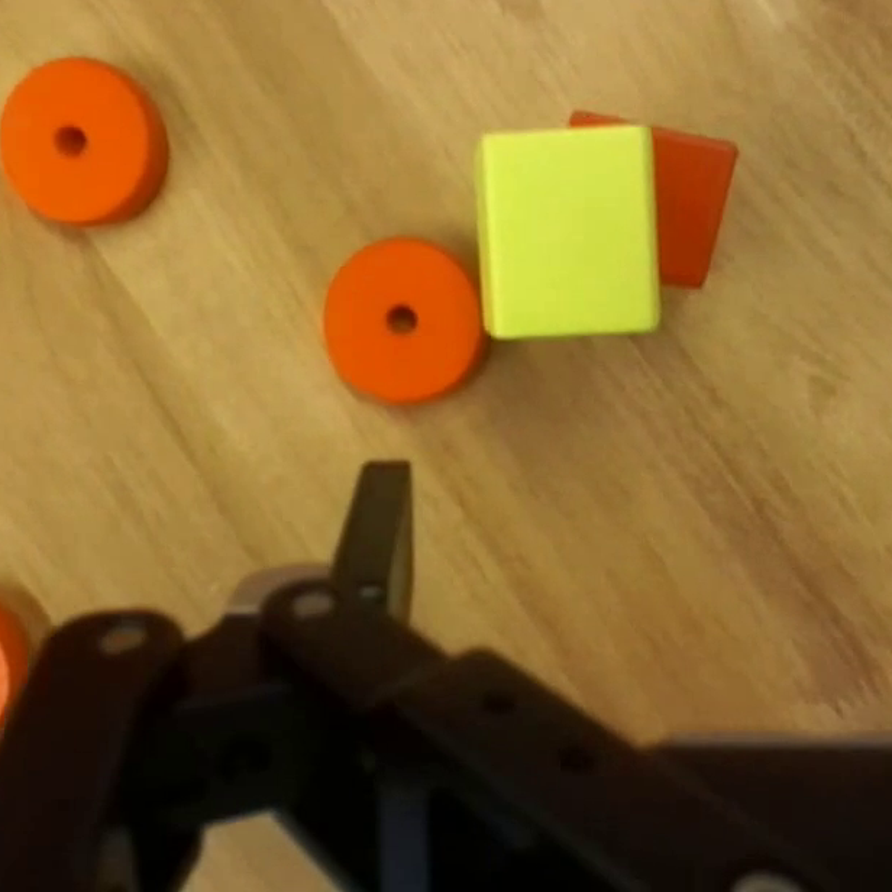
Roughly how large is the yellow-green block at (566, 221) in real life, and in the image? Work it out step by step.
Physical size ≈ 3.4 cm
Edge pixels: (562, 130), (572, 335)
Size in pixels = sqrt((572 - 562)^2 + (335 - 130)^2) = 205 px
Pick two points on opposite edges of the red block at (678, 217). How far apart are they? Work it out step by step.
Physical size ≈ 2.8 cm
Edge pixels: (665, 282), (696, 135)
Size in pixels = sqrt((696 - 665)^2 + (282 - 135)^2) = 150 px
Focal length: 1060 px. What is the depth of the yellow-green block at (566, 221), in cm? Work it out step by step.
Distance = focal length * physical size / size in pixels = 1060 * 3.4 / 205 = 17.6 cm
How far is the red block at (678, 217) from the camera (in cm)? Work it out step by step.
Distance = focal length * physical size / size in pixels = 1060 * 2.8 / 150 = 19.8 cm
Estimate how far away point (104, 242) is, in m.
0.249
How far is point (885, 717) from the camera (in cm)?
24.3
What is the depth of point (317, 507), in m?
0.251
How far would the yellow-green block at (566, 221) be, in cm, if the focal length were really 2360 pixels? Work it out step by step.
Distance = focal length * physical size / size in pixels = 2360 * 3.4 / 205 = 39.1 cm
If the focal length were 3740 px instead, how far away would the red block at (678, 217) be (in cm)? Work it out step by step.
Distance = focal length * physical size / size in pixels = 3740 * 2.8 / 150 = 69.8 cm
